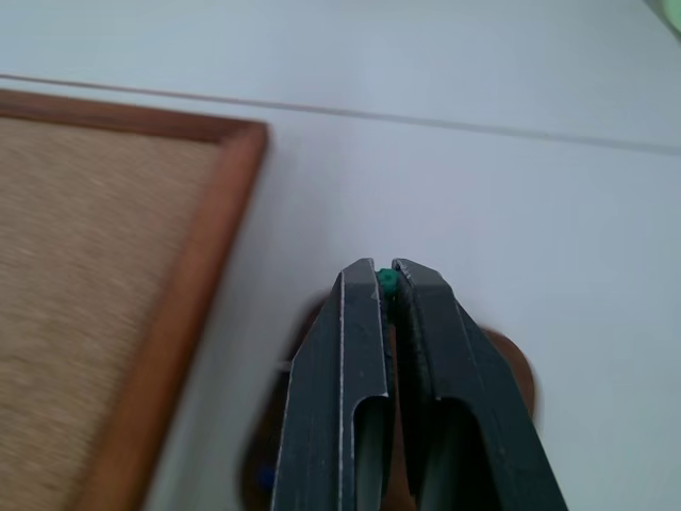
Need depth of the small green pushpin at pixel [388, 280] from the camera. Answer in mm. roughly 91 mm
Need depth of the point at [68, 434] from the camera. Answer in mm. roughly 136 mm
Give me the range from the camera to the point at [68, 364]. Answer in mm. roughly 149 mm
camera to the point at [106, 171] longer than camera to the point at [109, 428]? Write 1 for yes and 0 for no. 1
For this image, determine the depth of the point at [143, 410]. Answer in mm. roughly 140 mm
